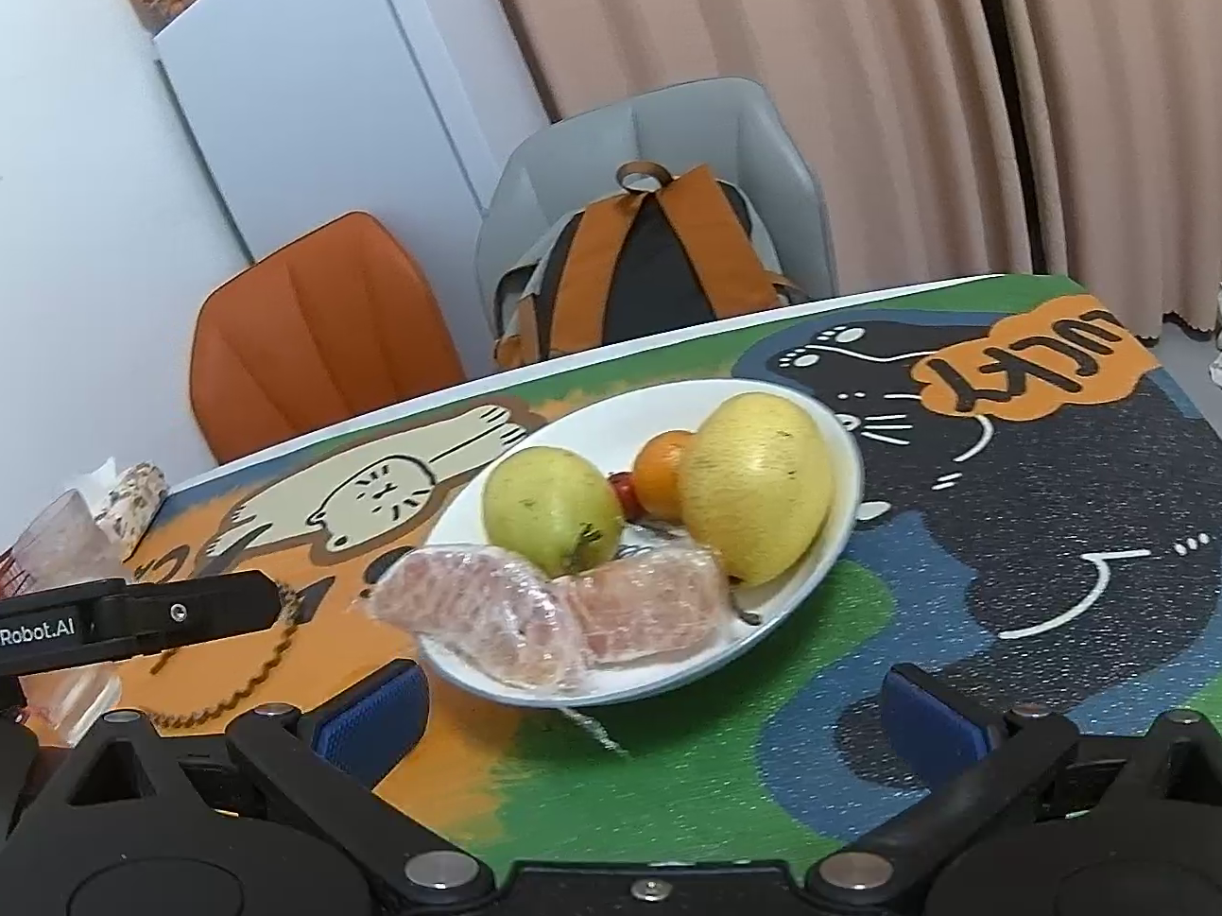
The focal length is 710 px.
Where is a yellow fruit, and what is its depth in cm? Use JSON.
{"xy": [753, 476], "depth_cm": 25.9}
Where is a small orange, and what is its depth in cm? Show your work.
Position in the image: (654, 473)
Edge pixels: (652, 516), (665, 432)
Size in pixels = sqrt((665 - 652)**2 + (516 - 432)**2) = 85 px
Physical size ~ 3.9 cm
Depth = focal length * physical size / size in pixels = 710 * 3.9 / 85 = 32.6 cm
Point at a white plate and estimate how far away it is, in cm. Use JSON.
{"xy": [617, 425], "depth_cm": 37.8}
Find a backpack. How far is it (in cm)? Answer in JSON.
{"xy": [675, 254], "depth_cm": 74.7}
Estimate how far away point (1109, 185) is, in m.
1.23
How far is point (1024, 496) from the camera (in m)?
0.28
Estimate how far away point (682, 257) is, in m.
0.74
